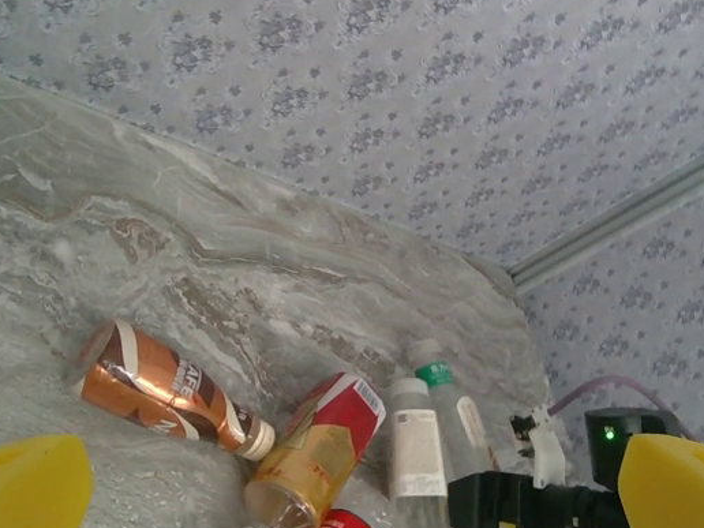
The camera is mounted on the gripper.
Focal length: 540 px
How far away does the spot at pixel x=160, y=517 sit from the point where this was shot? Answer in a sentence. It's 15.1 inches away.
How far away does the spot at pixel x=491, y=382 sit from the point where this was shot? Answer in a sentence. It's 30.0 inches away.
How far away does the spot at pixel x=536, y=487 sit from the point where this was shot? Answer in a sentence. It's 19.5 inches away.
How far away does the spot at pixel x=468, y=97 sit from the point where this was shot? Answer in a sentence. It's 24.8 inches away.
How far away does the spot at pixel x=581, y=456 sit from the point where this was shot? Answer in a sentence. It's 32.7 inches away.
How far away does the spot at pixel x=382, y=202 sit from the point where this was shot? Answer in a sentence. It's 30.5 inches away.
